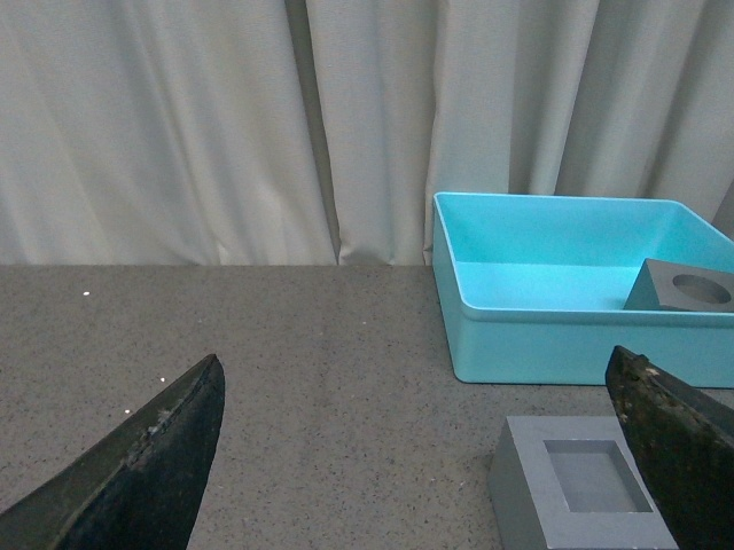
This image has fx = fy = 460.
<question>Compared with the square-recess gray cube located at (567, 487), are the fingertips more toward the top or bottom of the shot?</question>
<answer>Top.</answer>
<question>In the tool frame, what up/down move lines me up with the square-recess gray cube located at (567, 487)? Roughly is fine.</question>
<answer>19 cm down.</answer>
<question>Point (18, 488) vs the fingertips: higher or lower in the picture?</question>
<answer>Lower.</answer>
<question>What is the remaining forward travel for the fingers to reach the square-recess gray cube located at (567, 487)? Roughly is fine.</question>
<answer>11 cm.</answer>
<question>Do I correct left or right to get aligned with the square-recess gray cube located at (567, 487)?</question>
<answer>Right.</answer>
